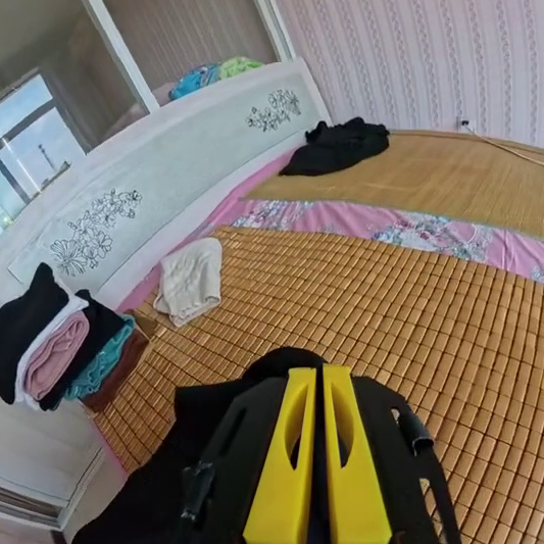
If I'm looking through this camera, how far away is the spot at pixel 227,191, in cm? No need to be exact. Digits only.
140

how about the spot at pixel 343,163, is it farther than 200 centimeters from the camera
No

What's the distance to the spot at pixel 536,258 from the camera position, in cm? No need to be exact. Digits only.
53

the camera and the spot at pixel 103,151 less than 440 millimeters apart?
No

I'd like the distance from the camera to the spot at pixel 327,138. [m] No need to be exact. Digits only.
1.42

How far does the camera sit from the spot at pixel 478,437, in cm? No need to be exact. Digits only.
31

